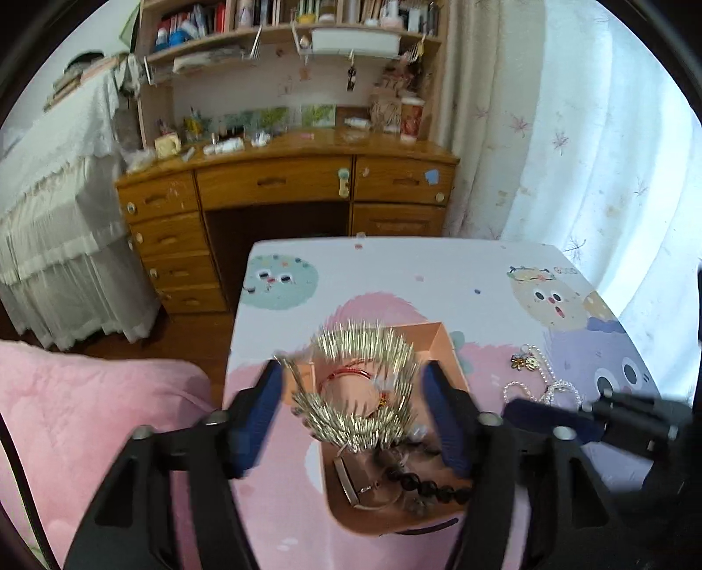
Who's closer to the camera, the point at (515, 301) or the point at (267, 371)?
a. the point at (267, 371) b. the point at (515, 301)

a

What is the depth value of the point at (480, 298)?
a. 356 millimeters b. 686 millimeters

a

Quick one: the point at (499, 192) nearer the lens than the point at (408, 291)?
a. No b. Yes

a

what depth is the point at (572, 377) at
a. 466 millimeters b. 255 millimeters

b

